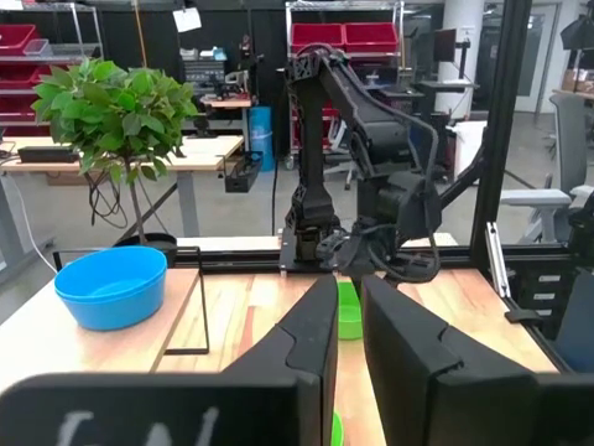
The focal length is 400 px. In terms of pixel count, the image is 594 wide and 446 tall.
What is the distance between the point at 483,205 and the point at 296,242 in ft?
1.317

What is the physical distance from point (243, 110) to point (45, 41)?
7.733 feet

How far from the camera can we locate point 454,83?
383.7cm

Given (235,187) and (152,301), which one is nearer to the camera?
(152,301)

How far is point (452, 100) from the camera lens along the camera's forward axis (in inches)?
161.12

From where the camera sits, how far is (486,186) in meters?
0.775

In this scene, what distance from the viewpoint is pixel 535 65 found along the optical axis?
4541mm

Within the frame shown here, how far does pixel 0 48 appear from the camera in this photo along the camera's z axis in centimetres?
456.4

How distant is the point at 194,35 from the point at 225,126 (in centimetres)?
125.4

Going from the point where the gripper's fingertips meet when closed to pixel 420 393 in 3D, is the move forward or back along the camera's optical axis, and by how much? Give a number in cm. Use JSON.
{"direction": "back", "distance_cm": 4.6}

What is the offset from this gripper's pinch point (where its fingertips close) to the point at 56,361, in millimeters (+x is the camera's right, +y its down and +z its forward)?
(-254, 117, 296)

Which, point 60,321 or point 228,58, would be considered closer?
point 60,321

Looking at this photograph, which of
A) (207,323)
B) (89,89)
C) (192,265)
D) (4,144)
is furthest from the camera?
(4,144)

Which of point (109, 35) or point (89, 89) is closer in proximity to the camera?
point (89, 89)

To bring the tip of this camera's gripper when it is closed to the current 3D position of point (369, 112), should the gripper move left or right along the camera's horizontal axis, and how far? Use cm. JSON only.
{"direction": "right", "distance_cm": 8.6}

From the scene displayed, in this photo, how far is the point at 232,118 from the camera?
4906mm

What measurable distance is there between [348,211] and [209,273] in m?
2.637

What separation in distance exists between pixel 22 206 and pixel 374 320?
10.638 feet

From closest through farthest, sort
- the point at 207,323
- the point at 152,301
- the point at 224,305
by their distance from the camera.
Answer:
1. the point at 152,301
2. the point at 207,323
3. the point at 224,305

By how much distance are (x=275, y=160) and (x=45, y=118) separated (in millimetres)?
3947

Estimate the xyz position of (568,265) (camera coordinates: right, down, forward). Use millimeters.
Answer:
(588, 92, 834)

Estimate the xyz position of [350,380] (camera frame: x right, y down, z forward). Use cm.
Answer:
(7.7, 22.4, 56.3)

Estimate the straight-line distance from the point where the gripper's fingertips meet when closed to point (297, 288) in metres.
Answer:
0.697

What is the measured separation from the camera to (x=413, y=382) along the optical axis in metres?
0.065

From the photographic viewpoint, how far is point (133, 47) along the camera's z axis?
4.851 m

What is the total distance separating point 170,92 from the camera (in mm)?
631

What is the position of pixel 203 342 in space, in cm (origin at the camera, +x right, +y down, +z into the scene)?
(-15.1, 19.3, 65.3)
